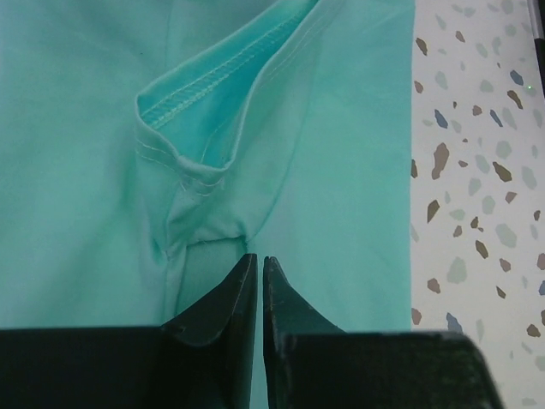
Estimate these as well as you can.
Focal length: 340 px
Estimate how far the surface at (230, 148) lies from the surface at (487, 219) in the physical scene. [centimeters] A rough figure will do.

19 cm

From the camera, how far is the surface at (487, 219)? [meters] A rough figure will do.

Roughly 0.24 m from the viewpoint.

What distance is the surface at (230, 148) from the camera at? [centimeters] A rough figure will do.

It's roughly 18 cm from the lens.

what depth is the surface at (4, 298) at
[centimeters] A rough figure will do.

Approximately 14 cm.

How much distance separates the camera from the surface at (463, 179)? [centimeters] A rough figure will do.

Maybe 24 cm.

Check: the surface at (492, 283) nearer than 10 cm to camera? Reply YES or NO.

NO

